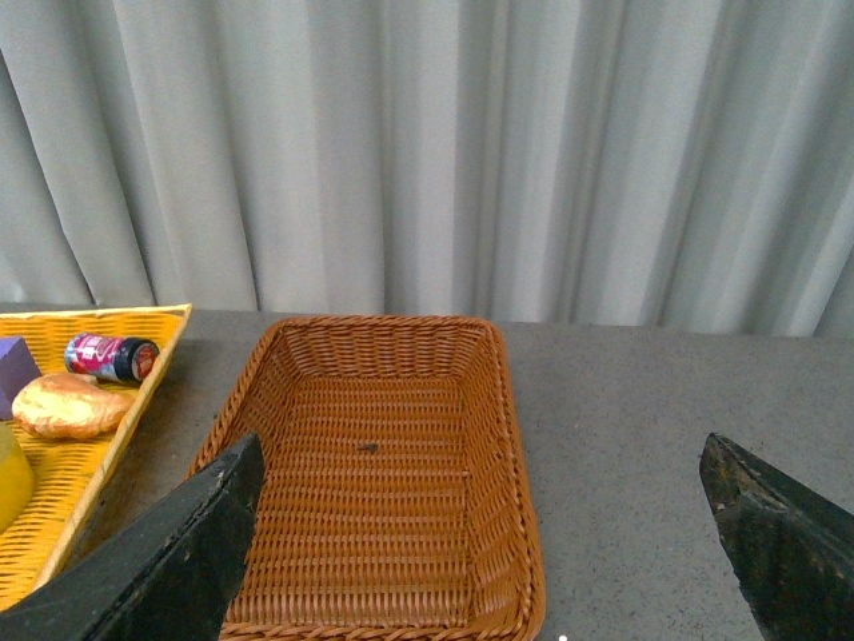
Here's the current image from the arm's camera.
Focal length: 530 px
fingertip-to-brown basket at <395, 526> lateral offset (centimetres; use signs: + is right): -3.3
Image up/down needed from the gripper's centerline for the brown basket at <395, 526>: down
TCP to the brown basket at <395, 526> along tool axis (centimetres): 19.7
